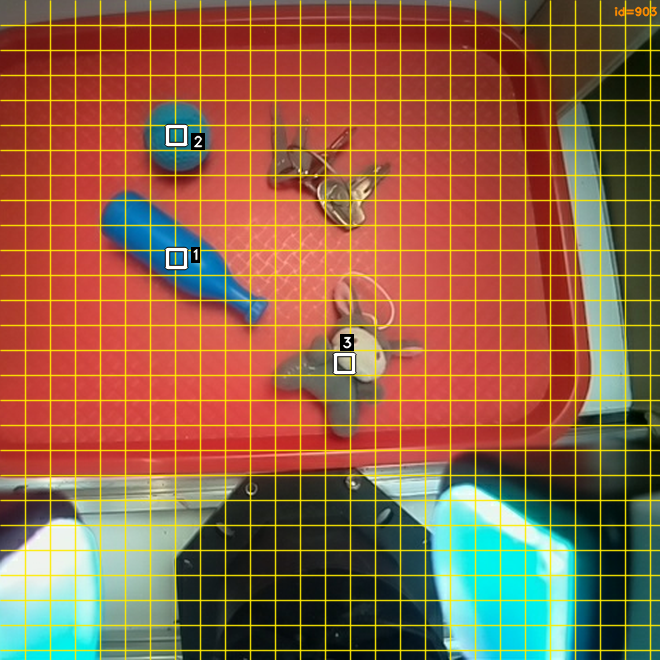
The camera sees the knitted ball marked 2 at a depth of 25.3 centimetres.
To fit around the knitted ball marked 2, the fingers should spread 3.7 centimetres.
